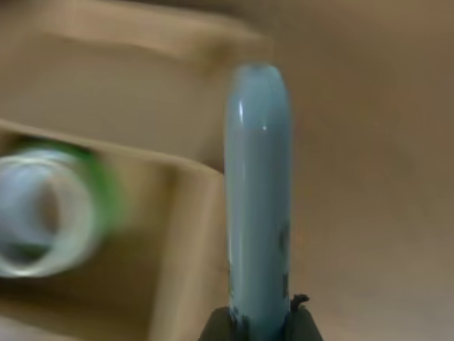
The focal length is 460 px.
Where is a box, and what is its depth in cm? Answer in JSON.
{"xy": [90, 72], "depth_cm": 37.3}
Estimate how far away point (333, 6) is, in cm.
39.8
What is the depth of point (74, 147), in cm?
37.3
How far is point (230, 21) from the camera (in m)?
0.41
